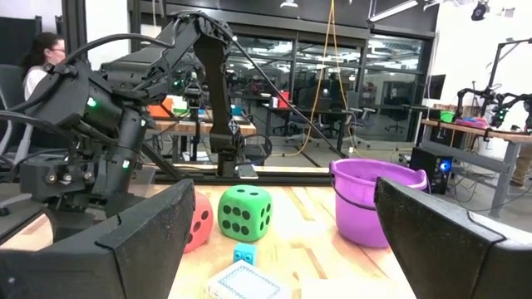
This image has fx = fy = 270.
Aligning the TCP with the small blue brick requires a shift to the left.
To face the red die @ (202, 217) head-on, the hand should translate 11.3 cm to the left and 20.9 cm down.
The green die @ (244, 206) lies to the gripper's left.
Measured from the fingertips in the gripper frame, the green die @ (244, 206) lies 4.4 cm to the left, 20.2 cm down and 30.1 cm forward.
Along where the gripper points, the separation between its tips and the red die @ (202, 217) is 28.0 cm.
